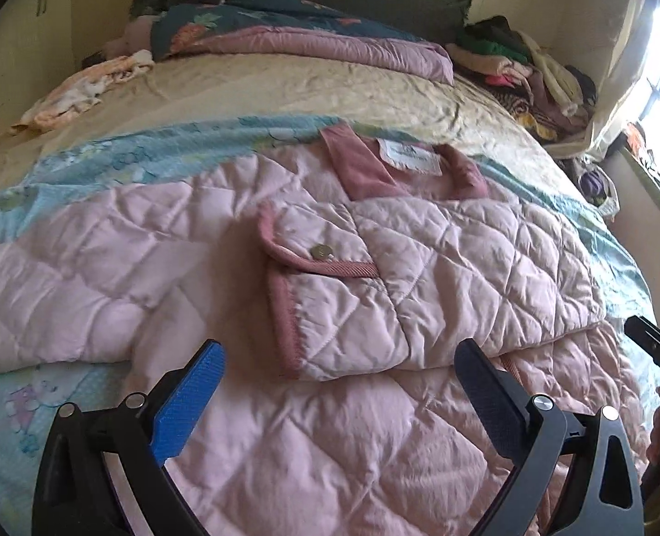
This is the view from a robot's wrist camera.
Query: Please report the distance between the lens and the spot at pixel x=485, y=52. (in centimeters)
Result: 104.6 centimeters
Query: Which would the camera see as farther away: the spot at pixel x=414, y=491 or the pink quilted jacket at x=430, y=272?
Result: the pink quilted jacket at x=430, y=272
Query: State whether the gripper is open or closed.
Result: The gripper is open.
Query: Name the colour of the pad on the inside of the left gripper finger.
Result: The pad on the left gripper finger is blue.
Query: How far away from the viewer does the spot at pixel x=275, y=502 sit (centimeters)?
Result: 11.4 centimeters
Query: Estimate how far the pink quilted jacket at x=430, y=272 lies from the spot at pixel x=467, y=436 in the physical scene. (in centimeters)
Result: 12.5 centimeters
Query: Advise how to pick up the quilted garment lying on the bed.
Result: Pinch a fold of the padded fabric firmly and lift slowly so it doesn't snag or drag the bedding along.
